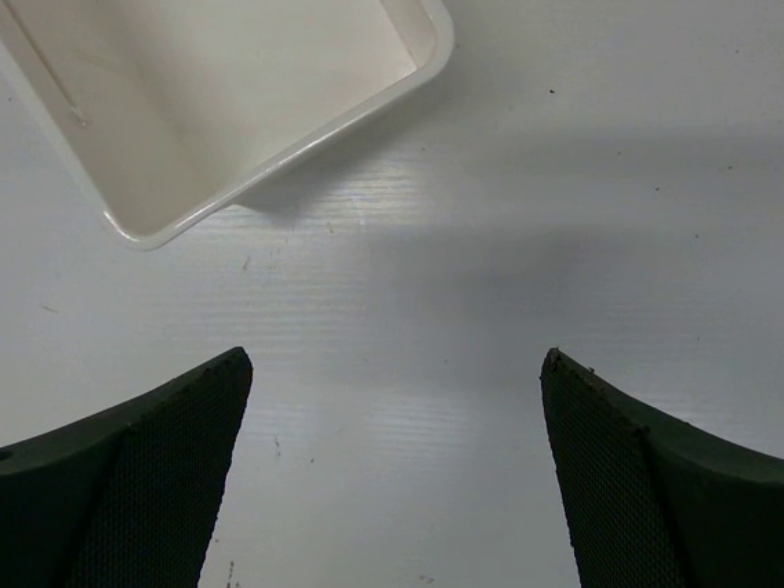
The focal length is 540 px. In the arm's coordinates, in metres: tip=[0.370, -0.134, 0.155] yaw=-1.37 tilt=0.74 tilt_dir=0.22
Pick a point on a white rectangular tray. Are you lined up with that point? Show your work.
White rectangular tray: pixel (435, 57)
Spot straight below the gripper: (408, 288)
Offset right in the image ≈ 0.011 m
Offset up in the image ≈ 0.091 m
Image right, in the arm's axes = (cos(yaw), sin(yaw)) = (cos(-1.37), sin(-1.37)) = (0.199, -0.980)
Image up, in the arm's axes = (-sin(yaw), cos(yaw)) = (0.980, 0.199)
Move = offset right × image right + offset up × image up = 0.011 × (0.199, -0.980) + 0.091 × (0.980, 0.199) = (0.091, 0.007) m
Target = tip + move = (0.370, -0.134) + (0.091, 0.007) = (0.461, -0.127) m
Distance to move = √(0.091² + 0.007²) = 0.091 m
Lined up (within 0.02 m)? 0.091 ≥ 0.02, so no
